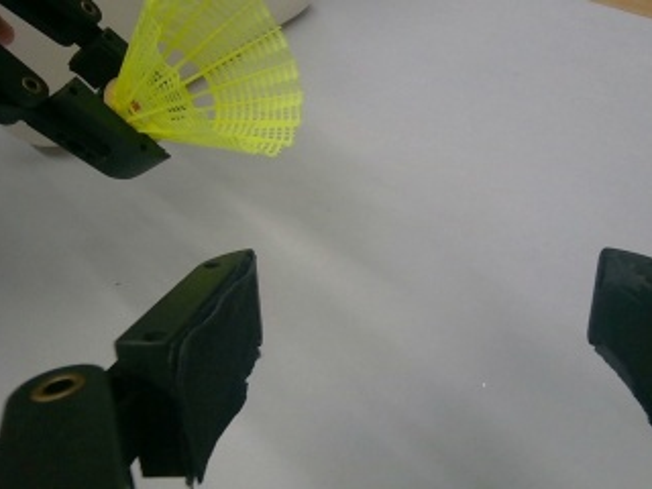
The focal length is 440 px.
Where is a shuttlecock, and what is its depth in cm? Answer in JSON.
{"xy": [210, 51], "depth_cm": 15.8}
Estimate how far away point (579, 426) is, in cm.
16.8
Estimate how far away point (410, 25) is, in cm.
34.3
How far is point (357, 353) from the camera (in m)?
0.19
